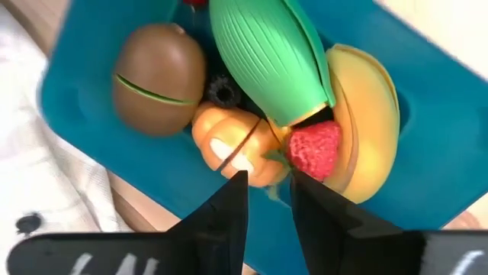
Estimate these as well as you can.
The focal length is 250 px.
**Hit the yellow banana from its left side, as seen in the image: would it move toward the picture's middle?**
no

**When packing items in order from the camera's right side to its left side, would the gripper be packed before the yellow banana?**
no

